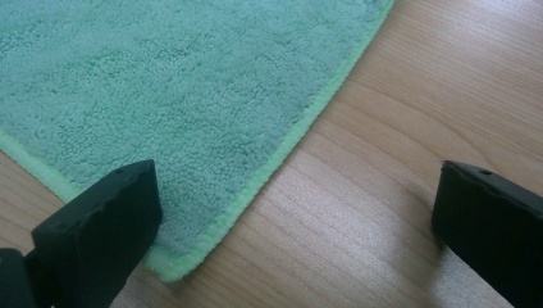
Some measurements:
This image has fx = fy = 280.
Need the farther of pixel 413,77 and pixel 232,291 from the camera. Answer in JSON. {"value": "pixel 413,77"}
How far is pixel 389,57 from where the picture was taken in mm? Answer in JSON. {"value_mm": 127}
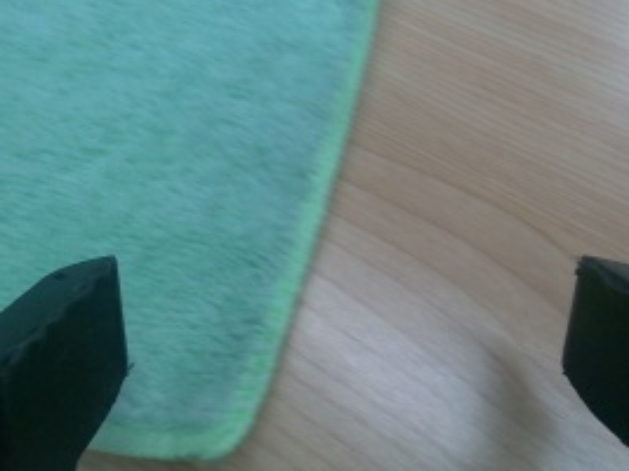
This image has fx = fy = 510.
Need the farther of pixel 12,385 and pixel 15,236 from the camera. Answer in JSON. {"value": "pixel 15,236"}
How far is pixel 401,283 from where the picture was taken in mm? Answer in JSON. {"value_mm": 127}
